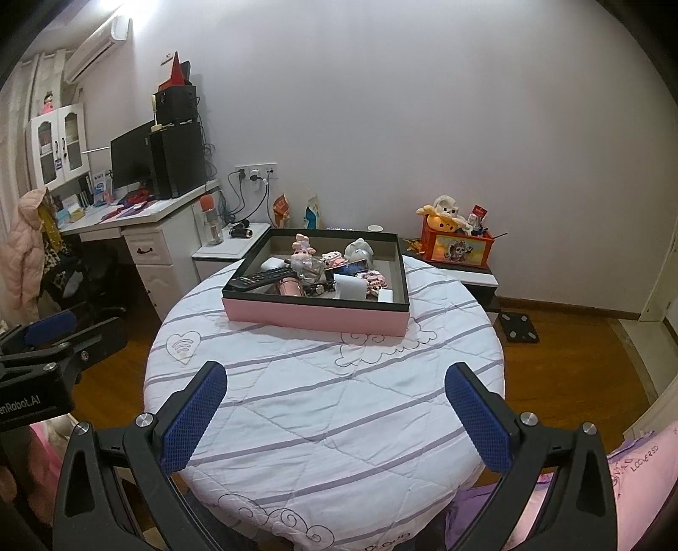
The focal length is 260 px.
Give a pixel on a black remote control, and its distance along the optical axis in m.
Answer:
(261, 280), 0.408 m

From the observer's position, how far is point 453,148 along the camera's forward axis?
3.423 ft

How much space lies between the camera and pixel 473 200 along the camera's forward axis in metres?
1.171

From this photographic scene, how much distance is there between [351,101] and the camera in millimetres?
1001

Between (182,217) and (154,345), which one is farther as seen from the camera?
(182,217)

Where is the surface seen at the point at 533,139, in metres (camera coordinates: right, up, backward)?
(1.039, 0.787, -0.888)

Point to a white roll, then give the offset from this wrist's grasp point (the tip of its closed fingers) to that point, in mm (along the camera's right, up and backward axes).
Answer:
[350, 286], offset (24, 42, -269)

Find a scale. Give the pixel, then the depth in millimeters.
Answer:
(518, 326), 1319 millimeters

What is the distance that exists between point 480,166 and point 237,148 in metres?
1.280

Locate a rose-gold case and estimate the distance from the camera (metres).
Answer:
(290, 288), 0.397 metres

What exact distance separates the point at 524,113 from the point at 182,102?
1718 mm

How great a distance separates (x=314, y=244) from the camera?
1.839ft

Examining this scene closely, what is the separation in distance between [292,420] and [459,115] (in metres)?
1.356

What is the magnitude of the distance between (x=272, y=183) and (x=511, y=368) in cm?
161.5

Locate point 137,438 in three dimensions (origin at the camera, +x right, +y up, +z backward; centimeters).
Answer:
(-5.9, -4.4, -5.2)

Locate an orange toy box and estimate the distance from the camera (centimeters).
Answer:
(460, 248), 109.0 centimeters

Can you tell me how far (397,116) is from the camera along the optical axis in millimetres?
1009

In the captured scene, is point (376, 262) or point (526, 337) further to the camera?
point (526, 337)

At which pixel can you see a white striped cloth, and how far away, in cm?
(322, 403), 28.8 cm

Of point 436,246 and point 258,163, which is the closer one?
point 436,246

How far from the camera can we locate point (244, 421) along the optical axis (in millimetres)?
264

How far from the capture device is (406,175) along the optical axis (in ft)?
3.857

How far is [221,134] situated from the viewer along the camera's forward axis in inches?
45.72
